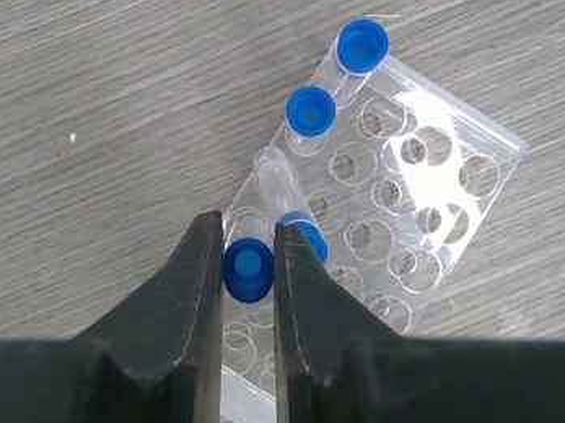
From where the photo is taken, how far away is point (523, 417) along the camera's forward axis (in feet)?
0.107

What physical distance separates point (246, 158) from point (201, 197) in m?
0.023

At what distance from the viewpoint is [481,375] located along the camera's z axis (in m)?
0.034

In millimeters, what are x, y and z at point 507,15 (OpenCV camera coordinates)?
(88, -77, 248)

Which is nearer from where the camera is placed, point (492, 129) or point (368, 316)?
point (368, 316)

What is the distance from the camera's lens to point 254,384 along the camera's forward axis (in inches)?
9.85

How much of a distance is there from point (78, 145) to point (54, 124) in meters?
0.013

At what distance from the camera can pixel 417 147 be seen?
248 mm

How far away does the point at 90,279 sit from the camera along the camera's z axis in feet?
0.812

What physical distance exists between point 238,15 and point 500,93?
0.351 feet

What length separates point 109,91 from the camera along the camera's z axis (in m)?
0.245

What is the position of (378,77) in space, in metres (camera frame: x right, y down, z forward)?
(0.037, -0.053, 0.246)

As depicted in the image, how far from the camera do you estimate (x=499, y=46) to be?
0.248 metres

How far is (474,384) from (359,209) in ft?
0.708

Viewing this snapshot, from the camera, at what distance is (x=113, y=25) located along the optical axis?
0.244m

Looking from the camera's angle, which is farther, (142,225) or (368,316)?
(142,225)

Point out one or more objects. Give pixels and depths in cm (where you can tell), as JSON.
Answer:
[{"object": "clear tube rack", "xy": [430, 184]}, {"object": "blue-capped tube", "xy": [249, 269], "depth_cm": 13.3}]
